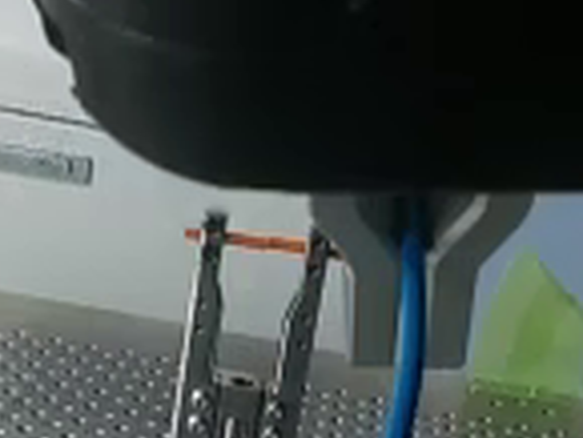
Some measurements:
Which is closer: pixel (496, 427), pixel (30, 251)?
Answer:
Going with pixel (496, 427).
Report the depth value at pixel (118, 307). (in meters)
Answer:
Approximately 1.184 metres.
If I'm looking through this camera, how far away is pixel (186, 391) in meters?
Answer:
Roughly 0.310 metres.
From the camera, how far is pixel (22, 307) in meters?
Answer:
It's 0.707 metres away.
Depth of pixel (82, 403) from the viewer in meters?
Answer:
About 0.590 metres from the camera.
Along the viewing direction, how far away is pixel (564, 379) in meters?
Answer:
It's about 0.718 metres away.
